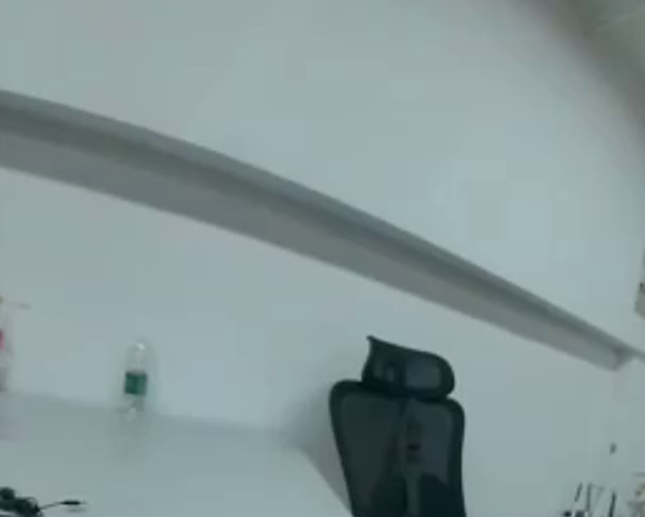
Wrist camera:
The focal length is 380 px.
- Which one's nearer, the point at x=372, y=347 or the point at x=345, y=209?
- The point at x=372, y=347 is the nearer one.
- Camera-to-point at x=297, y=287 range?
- It's 1.32m away.
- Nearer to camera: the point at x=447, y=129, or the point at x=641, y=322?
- The point at x=447, y=129.
